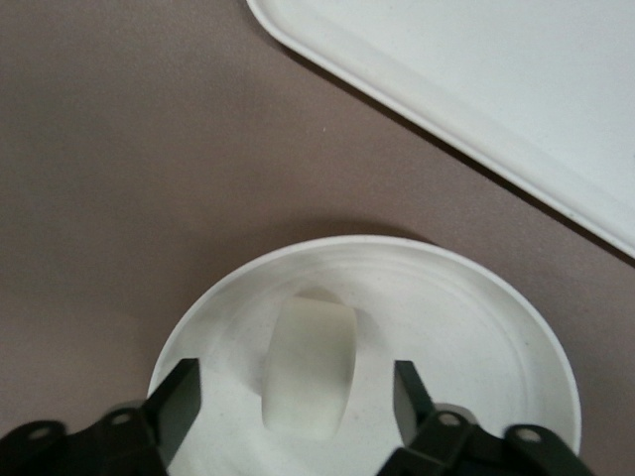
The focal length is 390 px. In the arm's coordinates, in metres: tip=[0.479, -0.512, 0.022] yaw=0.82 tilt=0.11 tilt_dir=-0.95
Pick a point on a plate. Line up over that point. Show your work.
Plate: at (433, 309)
Where the gripper would land: (296, 387)
Offset right in the image: about 0.062 m
Offset up in the image: about 0.026 m
Image right, in the arm's axes = (cos(yaw), sin(yaw)) = (cos(0.82), sin(0.82)) = (0.682, 0.731)
Image up, in the arm's axes = (-sin(yaw), cos(yaw)) = (-0.731, 0.682)
Move = offset right * image right + offset up * image up = 0.062 * (0.682, 0.731) + 0.026 * (-0.731, 0.682) = (0.023, 0.063) m
Target = tip + move = (0.479, -0.512) + (0.023, 0.063) = (0.502, -0.449) m
Distance to move = sqrt(0.023^2 + 0.063^2) = 0.067 m
Lined up before the move (within 0.02 m)? 0.067 >= 0.02, so no
